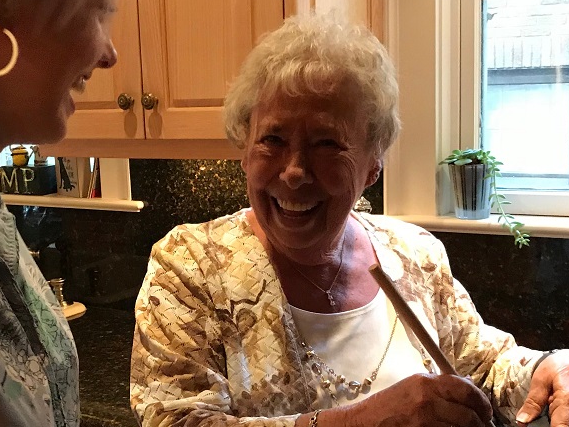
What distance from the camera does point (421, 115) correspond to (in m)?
2.08

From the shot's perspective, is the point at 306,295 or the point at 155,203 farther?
the point at 155,203

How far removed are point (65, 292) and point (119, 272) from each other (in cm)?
21

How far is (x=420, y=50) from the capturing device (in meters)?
2.05

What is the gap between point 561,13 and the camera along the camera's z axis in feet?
6.63

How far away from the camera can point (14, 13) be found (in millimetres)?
800

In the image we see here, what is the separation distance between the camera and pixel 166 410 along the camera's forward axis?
1.08 metres

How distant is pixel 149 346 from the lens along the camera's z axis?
1129 mm

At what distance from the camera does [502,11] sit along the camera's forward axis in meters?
2.07

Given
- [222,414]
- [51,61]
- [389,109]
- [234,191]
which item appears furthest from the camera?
[234,191]

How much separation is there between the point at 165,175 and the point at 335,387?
1.27m

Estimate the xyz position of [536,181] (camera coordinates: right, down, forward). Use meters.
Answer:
(0.59, -0.07, 2.08)

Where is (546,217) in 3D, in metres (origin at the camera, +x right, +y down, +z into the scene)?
(0.59, 0.01, 2.03)

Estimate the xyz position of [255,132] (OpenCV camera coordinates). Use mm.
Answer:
(-43, -116, 1242)

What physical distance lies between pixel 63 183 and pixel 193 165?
1.58ft

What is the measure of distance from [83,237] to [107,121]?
0.61 m

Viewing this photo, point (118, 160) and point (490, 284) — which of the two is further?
point (118, 160)

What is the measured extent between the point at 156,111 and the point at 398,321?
34.8 inches

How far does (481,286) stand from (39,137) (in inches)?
52.4

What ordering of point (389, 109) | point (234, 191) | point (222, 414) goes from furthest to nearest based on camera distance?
1. point (234, 191)
2. point (389, 109)
3. point (222, 414)

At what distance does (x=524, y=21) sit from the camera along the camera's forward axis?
2058 mm

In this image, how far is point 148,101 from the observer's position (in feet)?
6.36

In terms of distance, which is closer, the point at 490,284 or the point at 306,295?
the point at 306,295
